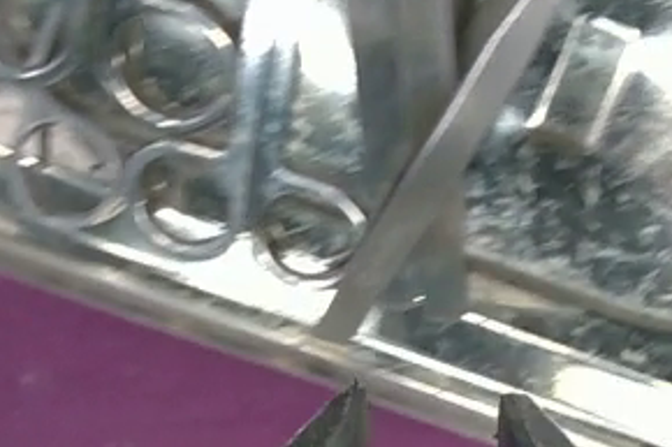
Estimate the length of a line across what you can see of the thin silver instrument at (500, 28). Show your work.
Real size ~ 1.2 cm
Edge pixels: (480, 17), (536, 49)
Apparent size = sqrt((536 - 480)**2 + (49 - 17)**2) = 64 px
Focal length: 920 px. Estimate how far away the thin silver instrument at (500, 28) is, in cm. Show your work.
Distance = focal length * real size / apparent size = 920 * 1.2 / 64 = 17.2 cm
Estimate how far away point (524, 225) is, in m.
0.187
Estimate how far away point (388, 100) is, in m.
0.176
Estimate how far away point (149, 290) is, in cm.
20.6
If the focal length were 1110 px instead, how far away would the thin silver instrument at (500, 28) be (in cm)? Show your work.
Distance = focal length * real size / apparent size = 1110 * 1.2 / 64 = 20.8 cm
